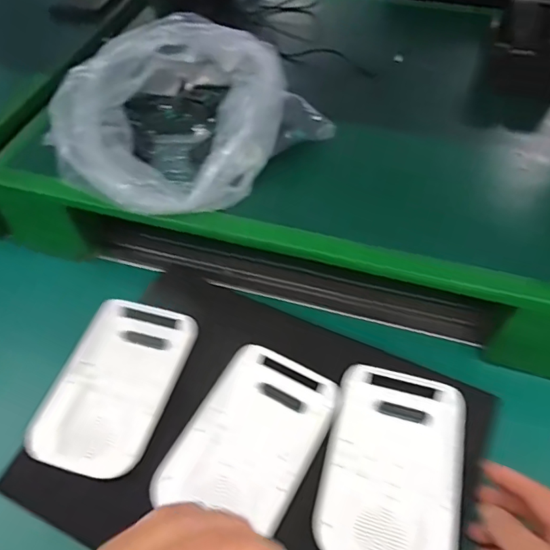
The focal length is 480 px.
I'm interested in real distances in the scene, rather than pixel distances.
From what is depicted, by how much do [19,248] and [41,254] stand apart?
0.03 metres

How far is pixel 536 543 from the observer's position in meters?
0.31

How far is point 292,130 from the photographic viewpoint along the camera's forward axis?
1.564 feet

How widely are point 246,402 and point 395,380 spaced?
0.430 feet

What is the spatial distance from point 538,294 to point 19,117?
0.55m

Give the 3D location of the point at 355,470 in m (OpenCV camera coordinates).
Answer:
(0.063, 0.154, 0.379)

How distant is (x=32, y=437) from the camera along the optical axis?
40.1cm

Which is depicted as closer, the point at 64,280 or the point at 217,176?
the point at 217,176

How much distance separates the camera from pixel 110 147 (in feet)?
1.45

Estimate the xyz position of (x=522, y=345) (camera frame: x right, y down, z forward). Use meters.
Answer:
(0.217, 0.062, 0.425)

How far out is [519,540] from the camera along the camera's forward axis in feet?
1.03

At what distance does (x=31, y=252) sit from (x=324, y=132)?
1.447 feet

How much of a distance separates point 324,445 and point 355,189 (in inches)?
10.97

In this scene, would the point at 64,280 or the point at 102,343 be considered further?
the point at 64,280

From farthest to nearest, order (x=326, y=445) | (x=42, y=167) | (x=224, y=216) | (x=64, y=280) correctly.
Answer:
1. (x=64, y=280)
2. (x=42, y=167)
3. (x=224, y=216)
4. (x=326, y=445)

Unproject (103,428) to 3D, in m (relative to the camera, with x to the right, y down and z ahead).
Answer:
(-0.146, 0.131, 0.407)

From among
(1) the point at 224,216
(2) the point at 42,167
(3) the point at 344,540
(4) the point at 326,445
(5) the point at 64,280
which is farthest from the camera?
(5) the point at 64,280

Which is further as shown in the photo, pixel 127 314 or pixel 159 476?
pixel 127 314

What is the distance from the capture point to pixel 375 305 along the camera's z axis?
52.3 cm

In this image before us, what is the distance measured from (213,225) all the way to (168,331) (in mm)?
112

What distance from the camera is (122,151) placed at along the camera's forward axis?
45.4 cm

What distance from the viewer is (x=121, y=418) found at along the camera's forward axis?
41.2 centimetres

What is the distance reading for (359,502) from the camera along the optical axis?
1.196 feet
